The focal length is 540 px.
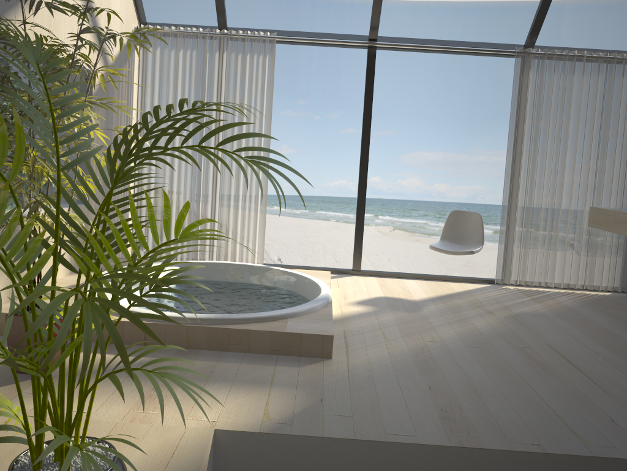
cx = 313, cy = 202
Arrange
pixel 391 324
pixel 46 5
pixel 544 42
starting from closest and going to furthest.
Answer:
pixel 46 5 → pixel 391 324 → pixel 544 42

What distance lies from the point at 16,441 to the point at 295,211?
548 inches

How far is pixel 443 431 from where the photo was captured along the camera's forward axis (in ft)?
6.88

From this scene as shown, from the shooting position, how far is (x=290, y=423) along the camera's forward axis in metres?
2.08

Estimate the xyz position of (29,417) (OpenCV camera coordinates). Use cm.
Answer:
(-105, 79, 200)

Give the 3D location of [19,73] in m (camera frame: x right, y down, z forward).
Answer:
(-1.67, -0.73, 3.08)

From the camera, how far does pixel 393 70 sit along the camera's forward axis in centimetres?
1489

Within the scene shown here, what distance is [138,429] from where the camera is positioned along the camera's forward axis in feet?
6.45

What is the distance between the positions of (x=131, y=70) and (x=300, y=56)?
34.9ft

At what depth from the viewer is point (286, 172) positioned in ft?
49.4

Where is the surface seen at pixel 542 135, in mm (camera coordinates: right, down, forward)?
(2008, -593, 4759)

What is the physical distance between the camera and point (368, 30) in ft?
48.8

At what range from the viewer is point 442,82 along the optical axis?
1474 cm

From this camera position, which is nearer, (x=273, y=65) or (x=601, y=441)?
(x=601, y=441)

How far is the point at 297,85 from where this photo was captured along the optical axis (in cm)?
1490

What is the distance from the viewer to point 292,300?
385cm

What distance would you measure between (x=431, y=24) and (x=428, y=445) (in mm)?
14204

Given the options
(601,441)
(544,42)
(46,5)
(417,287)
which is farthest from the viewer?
(544,42)

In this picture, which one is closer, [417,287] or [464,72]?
[417,287]

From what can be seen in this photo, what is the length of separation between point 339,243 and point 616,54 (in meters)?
11.1

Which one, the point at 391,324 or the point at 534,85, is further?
the point at 534,85

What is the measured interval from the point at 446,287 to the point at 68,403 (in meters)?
3.80

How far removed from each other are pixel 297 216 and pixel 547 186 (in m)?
10.7
